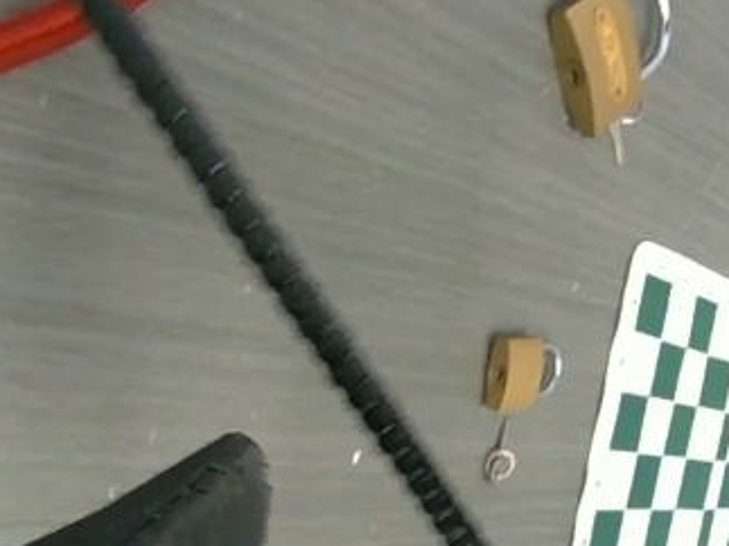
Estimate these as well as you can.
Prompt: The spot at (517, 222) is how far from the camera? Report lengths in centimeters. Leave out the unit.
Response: 48.7

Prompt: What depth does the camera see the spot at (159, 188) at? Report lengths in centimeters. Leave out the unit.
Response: 34.6

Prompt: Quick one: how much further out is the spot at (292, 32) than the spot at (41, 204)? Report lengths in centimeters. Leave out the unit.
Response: 5.9

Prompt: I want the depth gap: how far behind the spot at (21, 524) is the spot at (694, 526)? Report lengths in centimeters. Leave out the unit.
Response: 35.5

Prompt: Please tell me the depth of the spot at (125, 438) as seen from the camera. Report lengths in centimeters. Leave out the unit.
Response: 34.6

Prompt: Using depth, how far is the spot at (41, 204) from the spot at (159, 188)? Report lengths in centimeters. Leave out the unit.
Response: 4.1

